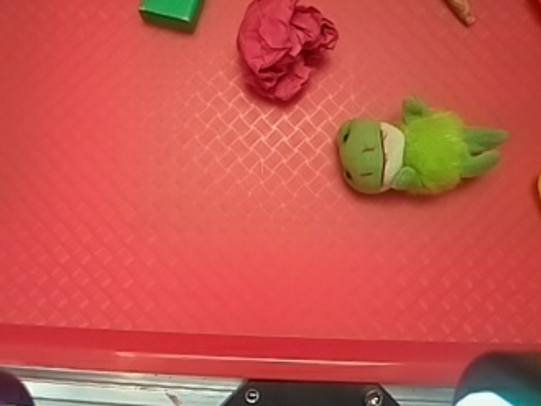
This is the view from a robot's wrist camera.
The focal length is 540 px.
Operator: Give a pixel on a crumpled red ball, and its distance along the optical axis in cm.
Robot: column 285, row 43, 25.3 cm
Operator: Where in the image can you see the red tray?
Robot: column 61, row 270
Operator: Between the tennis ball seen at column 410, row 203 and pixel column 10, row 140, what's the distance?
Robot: I can't answer that: there isn't a tennis ball in the photo.
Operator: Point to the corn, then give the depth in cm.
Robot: This photo doesn't show any corn.
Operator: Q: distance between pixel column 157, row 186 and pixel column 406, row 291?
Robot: 13.9 cm
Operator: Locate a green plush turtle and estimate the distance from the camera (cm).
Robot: column 413, row 153, 25.7 cm
